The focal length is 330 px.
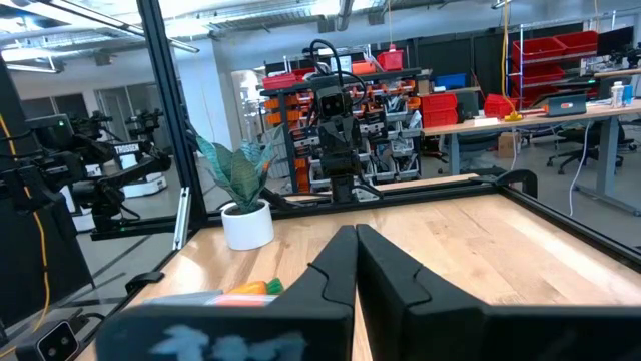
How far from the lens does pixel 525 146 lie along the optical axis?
3.807 meters

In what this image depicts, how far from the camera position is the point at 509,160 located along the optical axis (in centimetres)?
322.7

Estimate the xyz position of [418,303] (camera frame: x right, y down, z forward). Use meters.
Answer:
(0.017, 0.022, 0.058)

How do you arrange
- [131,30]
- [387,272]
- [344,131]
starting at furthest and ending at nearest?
[131,30] → [344,131] → [387,272]

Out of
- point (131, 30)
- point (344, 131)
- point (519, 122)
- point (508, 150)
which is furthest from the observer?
point (131, 30)

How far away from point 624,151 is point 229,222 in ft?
14.091

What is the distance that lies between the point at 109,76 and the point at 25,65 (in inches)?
42.22

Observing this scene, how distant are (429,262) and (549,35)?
4.739 meters

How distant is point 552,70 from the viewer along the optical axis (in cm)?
367.0

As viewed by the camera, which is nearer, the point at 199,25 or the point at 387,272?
the point at 387,272

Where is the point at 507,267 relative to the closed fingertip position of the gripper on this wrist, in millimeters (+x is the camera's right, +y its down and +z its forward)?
(248, 102, 342)

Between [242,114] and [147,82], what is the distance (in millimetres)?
1312

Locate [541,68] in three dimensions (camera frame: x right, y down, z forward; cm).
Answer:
(251.6, -129.4, 369.8)

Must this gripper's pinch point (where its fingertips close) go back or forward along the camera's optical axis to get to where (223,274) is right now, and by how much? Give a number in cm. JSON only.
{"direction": "forward", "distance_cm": 43.3}

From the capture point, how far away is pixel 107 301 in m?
2.049

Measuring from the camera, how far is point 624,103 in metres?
2.147

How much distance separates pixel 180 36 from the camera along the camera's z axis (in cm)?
443.8

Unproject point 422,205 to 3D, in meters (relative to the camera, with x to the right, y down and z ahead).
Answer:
(0.221, 0.052, 0.719)

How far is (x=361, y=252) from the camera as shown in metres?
0.086

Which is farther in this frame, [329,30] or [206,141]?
[329,30]

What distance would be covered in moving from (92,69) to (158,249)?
310.7 cm

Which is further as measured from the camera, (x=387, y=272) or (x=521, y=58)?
(x=521, y=58)

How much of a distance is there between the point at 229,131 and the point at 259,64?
3.441 ft

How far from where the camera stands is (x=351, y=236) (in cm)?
9.3

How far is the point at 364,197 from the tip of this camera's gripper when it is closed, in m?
0.658

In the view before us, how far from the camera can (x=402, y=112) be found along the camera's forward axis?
214.2 centimetres

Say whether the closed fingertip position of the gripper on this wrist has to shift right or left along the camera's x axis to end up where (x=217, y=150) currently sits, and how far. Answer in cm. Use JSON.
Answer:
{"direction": "left", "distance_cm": 19.7}
